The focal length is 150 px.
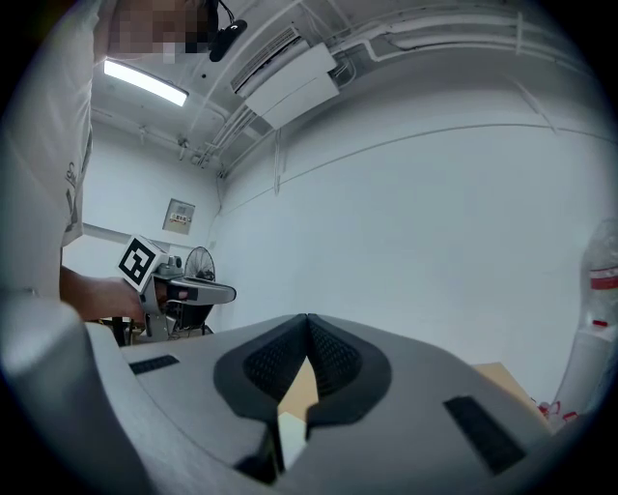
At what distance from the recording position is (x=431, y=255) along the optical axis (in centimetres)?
61.8

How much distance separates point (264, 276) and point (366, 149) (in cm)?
141.5

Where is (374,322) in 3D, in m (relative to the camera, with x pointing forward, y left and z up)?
(0.717, -0.359, -0.440)

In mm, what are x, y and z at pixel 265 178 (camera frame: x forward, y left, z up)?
(1735, 571, 835)

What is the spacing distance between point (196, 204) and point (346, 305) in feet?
9.478

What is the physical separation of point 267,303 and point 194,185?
255.4 centimetres

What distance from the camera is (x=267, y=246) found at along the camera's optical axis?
140.0cm

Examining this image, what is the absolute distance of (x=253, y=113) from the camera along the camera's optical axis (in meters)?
1.452

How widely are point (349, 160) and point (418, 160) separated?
0.513m

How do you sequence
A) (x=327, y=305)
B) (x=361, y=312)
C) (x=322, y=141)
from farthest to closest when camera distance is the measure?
(x=322, y=141) > (x=327, y=305) > (x=361, y=312)

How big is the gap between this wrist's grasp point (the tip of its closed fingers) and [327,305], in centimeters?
88.5

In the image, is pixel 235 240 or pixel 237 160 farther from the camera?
pixel 237 160

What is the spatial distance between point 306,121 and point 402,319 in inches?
86.92

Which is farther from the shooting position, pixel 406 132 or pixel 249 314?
pixel 249 314

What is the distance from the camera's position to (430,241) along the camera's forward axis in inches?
24.90

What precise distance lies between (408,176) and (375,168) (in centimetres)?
24.0

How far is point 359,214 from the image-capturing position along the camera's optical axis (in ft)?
2.986

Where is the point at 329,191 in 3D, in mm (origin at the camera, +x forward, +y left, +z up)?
(1092, -156, 402)

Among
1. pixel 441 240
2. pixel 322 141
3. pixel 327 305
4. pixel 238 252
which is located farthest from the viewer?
pixel 238 252

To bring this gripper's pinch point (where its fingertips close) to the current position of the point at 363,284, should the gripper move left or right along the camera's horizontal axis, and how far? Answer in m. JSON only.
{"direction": "right", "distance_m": 0.321}

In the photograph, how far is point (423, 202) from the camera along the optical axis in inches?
26.80

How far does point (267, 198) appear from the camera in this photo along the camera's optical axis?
5.186ft

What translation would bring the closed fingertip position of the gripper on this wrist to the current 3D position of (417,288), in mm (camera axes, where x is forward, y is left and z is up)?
(520, -556, -176)

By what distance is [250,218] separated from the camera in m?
1.717

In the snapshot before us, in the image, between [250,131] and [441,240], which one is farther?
[250,131]

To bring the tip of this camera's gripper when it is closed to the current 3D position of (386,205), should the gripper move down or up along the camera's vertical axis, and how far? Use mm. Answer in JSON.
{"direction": "up", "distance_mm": 285}

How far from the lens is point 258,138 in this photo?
1.929 m
